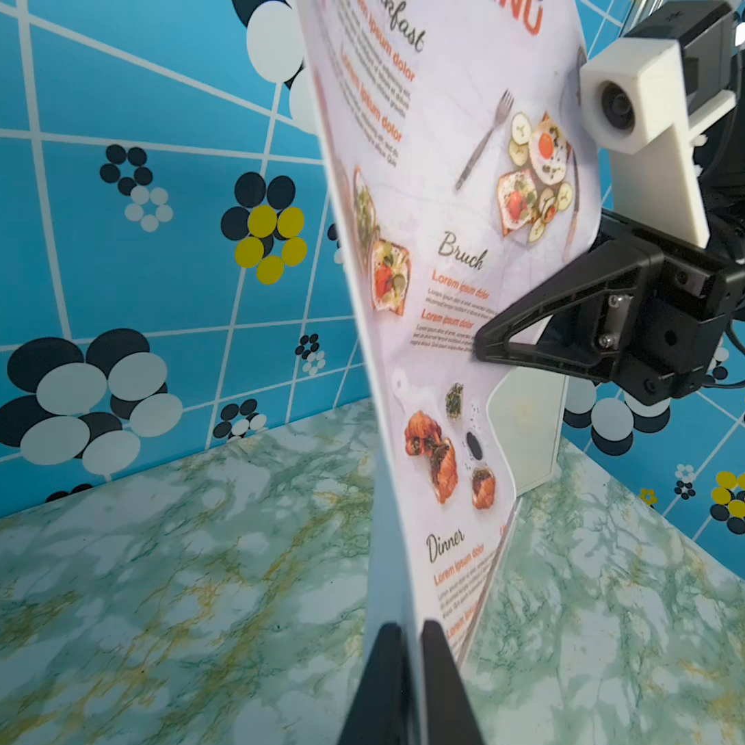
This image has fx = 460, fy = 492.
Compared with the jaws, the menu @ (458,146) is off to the right.
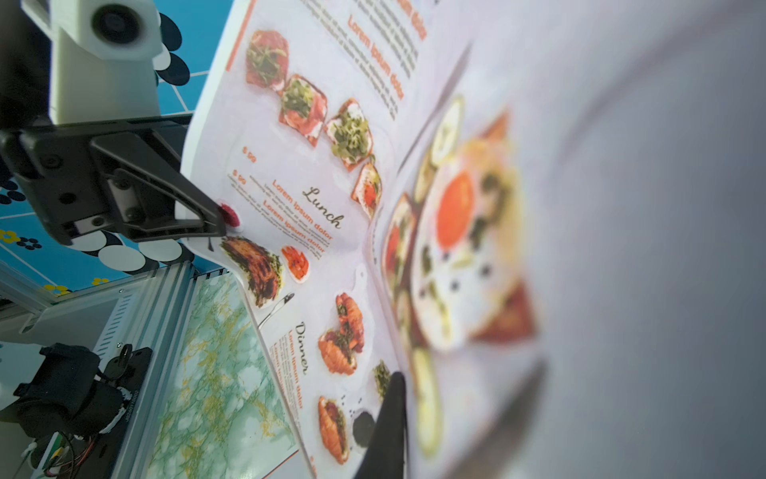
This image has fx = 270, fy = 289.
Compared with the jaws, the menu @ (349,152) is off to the left.
